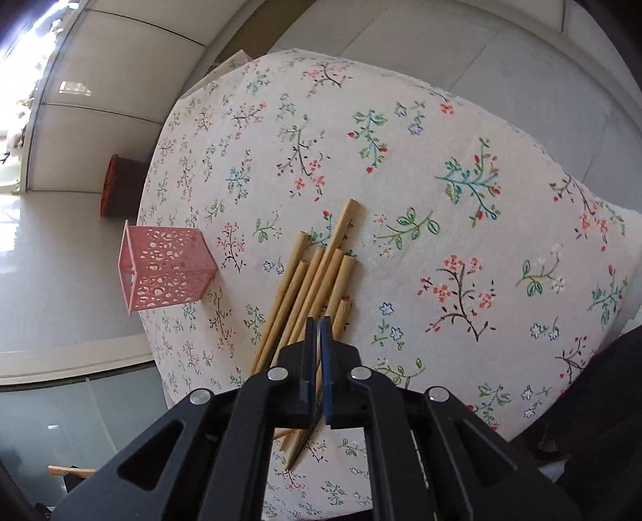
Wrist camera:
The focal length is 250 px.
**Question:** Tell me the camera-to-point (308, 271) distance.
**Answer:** Roughly 193 mm.

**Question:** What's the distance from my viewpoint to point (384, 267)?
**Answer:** Roughly 163 mm.

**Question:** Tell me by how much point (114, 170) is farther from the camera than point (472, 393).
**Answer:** Roughly 495 mm.

